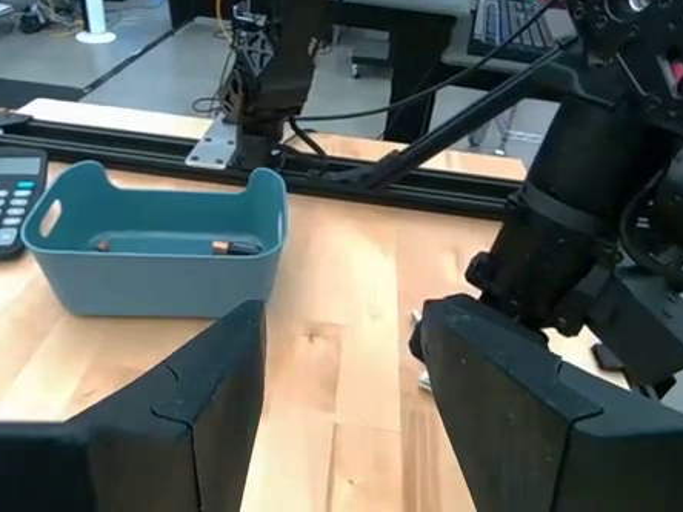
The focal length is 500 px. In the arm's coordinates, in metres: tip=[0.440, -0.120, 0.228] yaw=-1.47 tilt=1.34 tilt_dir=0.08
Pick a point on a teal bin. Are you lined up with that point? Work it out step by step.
Teal bin: at (129, 263)
Where the gripper would land, going straight down: below the picture
Error right in the picture: about -0.123 m
Error up in the picture: about 0.214 m
Picture right, in the arm's axes = (cos(yaw), sin(yaw)) = (cos(-1.47), sin(-1.47)) = (0.101, -0.995)
Picture up, in the arm's axes = (-sin(yaw), cos(yaw)) = (0.995, 0.101)
Move = error right * picture right + error up * picture up = -0.123 * (0.101, -0.995) + 0.214 * (0.995, 0.101) = (0.201, 0.144) m
Goal = tip + move = (0.440, -0.120) + (0.201, 0.144) = (0.641, 0.024) m
Length of the move = sqrt(0.201^2 + 0.144^2) = 0.247 m
Lined up (within 0.02 m)? 0.247 >= 0.02, so no
